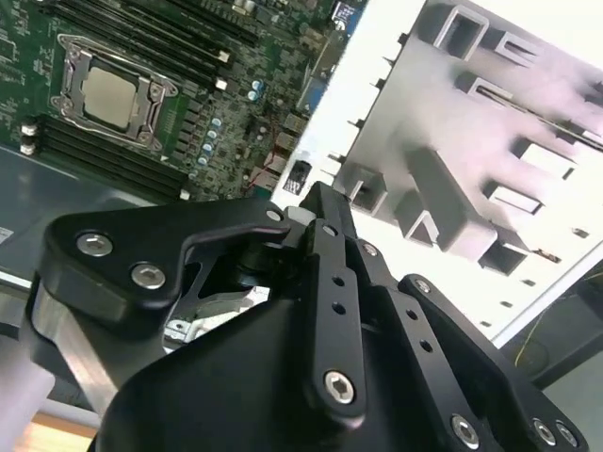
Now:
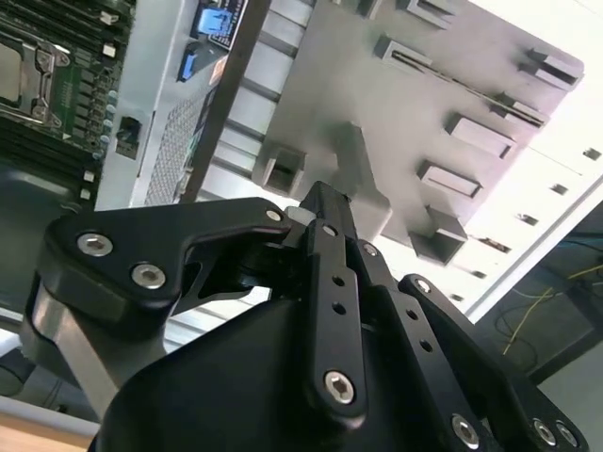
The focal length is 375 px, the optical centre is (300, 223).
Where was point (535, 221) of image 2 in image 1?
[586, 234]
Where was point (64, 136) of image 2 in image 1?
[162, 158]
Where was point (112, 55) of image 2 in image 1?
[223, 88]
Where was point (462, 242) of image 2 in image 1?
[525, 255]
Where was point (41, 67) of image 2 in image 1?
[152, 97]
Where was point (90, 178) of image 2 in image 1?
[186, 197]
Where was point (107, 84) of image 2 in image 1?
[209, 112]
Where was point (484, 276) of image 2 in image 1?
[534, 284]
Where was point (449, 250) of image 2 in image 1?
[512, 262]
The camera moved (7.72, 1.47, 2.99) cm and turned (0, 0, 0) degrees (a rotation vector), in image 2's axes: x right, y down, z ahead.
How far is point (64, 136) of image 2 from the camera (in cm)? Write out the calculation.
In image 1: (162, 158)
Lens distortion: small
Without the rotation = (162, 158) rotated by (0, 0, 0) degrees = (162, 158)
Shift in x = 162 − 64 = 98 px
Pixels from centre = 162 − 300 = -138 px
Depth = (focal length × move right − pixels from centre × move ahead) ÷ shift = (375 × 7.72 − (-138) × 2.99) ÷ 98 = (2895 − (-412.62)) ÷ 98 = 3307.62 ÷ 98 = 33.8 cm
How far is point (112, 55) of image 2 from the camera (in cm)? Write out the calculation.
In image 1: (223, 88)
Lens distortion: small
Without the rotation = (223, 88) rotated by (0, 0, 0) degrees = (223, 88)
Shift in x = 223 − 112 = 111 px
Pixels from centre = 223 − 300 = -77 px
Depth = (focal length × move right − pixels from centre × move ahead) ÷ shift = (375 × 7.72 − (-77) × 2.99) ÷ 111 = (2895 − (-230.23)) ÷ 111 = 3125.23 ÷ 111 = 28.2 cm
